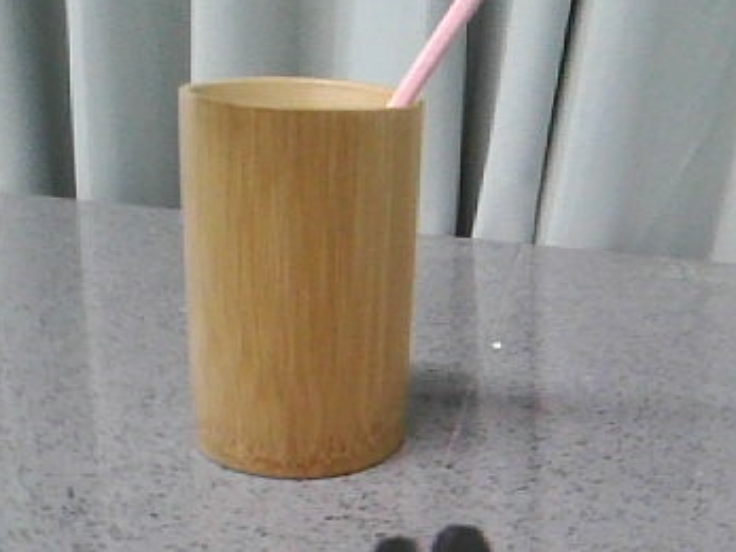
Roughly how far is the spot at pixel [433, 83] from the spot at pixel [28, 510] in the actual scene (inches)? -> 16 in
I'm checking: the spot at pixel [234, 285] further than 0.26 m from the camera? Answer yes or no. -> Yes
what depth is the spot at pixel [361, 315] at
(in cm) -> 35 cm
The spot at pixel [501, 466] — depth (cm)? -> 37 cm
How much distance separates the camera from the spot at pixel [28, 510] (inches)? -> 13 in
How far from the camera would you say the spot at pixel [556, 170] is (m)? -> 0.68 m
